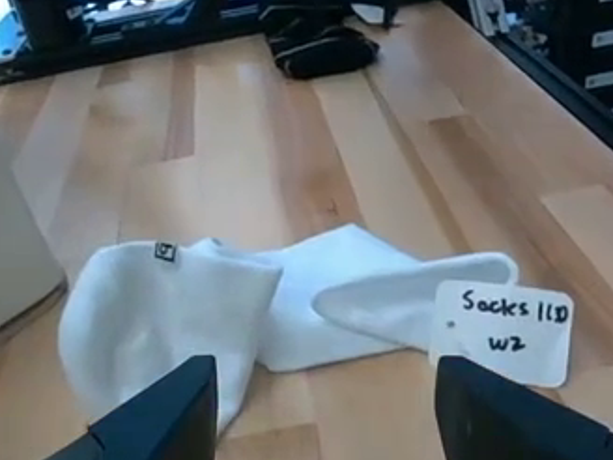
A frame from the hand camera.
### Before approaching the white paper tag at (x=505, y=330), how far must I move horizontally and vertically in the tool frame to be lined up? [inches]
2.9 in right; 1.4 in down.

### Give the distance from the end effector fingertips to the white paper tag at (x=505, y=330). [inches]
5.2 in.

